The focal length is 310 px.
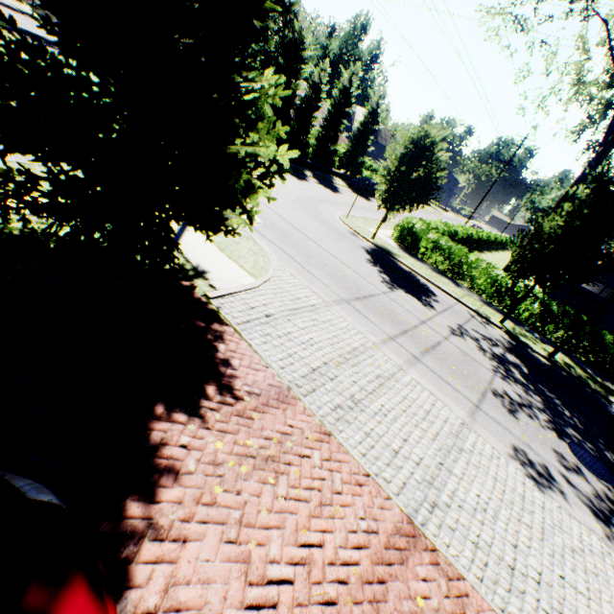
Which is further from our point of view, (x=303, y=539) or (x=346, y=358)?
(x=346, y=358)

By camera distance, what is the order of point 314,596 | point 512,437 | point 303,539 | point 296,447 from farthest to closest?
point 512,437 → point 296,447 → point 303,539 → point 314,596

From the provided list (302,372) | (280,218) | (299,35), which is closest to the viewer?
(302,372)

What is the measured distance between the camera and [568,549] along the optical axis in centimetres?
519

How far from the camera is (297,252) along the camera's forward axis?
37.8 feet

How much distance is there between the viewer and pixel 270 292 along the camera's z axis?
8.16 m

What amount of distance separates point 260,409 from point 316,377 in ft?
5.34

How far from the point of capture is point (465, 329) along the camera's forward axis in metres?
12.2

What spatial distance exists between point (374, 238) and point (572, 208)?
9.19 m

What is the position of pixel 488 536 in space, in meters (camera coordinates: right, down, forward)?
(2.83, 3.57, 4.77)

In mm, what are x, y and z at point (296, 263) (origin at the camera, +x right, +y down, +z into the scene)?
(-349, -1512, 10633)

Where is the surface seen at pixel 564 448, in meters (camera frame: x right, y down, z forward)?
(6.61, 3.63, 7.88)

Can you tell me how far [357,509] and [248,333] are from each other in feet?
12.2

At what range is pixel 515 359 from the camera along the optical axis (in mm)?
11812

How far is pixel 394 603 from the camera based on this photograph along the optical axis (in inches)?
133

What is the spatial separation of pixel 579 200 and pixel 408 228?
8.46 metres

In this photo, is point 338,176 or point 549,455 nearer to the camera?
point 549,455

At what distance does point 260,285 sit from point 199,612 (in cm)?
648

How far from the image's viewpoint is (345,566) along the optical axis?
346cm

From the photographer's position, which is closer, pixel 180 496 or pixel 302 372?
pixel 180 496

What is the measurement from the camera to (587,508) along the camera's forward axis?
20.7ft

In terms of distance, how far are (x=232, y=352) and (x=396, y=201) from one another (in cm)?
1409

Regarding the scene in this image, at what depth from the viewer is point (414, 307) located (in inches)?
468
